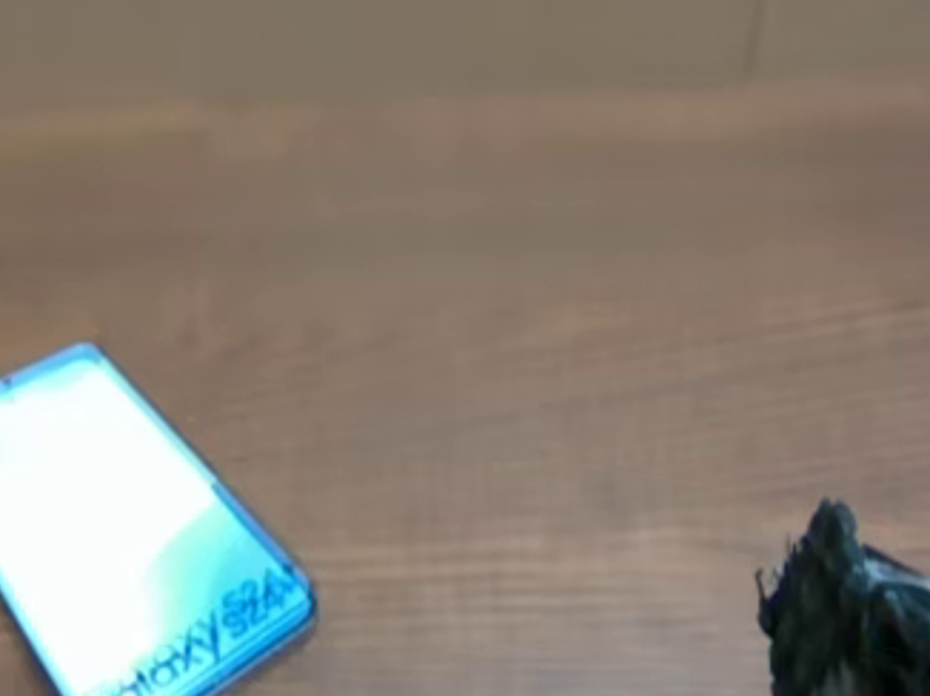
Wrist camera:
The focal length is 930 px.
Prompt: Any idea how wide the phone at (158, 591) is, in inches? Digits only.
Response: 2.9

